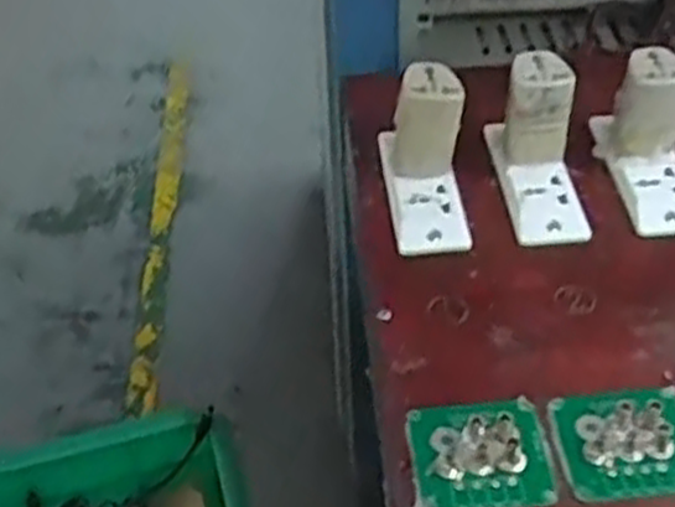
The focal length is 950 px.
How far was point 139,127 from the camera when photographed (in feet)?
6.760

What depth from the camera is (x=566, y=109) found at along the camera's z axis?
0.600m

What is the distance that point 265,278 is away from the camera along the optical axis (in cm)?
157.5

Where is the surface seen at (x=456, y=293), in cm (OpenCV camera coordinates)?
(7.1, 2.4, 56.5)

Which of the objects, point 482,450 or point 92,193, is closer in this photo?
point 482,450

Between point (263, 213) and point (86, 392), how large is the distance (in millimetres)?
446

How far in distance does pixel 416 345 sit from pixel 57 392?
109.5 cm

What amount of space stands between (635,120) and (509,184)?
91 mm

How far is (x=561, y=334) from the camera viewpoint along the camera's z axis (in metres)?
0.528

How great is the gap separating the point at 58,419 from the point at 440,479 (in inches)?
44.37

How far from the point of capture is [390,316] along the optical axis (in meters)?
0.544

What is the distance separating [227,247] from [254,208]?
0.287 ft

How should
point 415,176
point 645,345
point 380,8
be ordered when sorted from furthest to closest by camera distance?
1. point 380,8
2. point 415,176
3. point 645,345

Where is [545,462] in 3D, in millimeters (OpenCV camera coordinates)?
(103, 103, 469)

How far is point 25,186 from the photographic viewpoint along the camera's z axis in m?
1.820

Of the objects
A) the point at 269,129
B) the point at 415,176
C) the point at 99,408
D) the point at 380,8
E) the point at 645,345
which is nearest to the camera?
the point at 645,345

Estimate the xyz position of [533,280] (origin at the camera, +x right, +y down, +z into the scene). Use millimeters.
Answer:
(115, 16, 559)

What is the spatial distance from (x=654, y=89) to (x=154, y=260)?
1183 millimetres

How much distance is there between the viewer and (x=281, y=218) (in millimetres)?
1648

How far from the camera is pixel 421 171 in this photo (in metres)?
0.624

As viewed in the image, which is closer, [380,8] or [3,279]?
[380,8]

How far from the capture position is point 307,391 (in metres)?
1.447

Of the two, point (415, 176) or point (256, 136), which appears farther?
point (256, 136)
